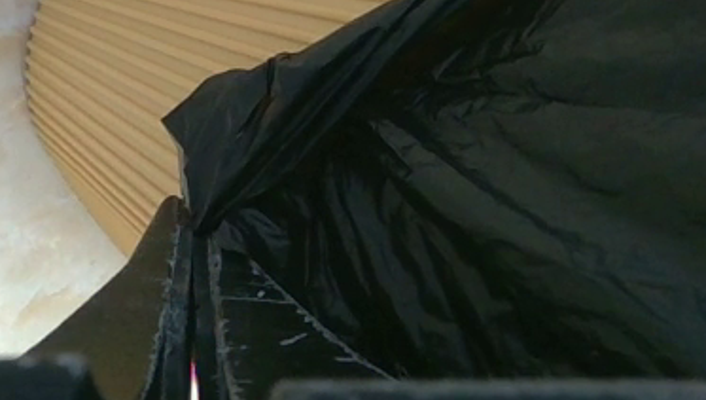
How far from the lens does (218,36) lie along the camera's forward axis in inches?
6.87

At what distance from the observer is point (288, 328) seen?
0.299ft

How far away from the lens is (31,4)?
0.229 meters

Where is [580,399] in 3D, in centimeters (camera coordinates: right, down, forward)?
(0.9, 0.8, 3.7)

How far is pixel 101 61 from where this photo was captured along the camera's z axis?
0.653 feet

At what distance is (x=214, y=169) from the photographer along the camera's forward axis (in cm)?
14.0

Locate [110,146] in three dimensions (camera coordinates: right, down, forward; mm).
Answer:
(-59, -13, 194)

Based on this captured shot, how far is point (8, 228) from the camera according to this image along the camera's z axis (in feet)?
0.820

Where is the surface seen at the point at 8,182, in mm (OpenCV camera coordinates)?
(-108, -5, 244)

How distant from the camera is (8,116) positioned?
23.6 cm

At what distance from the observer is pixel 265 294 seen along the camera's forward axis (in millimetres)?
103

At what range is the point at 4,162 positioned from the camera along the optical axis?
0.790 feet
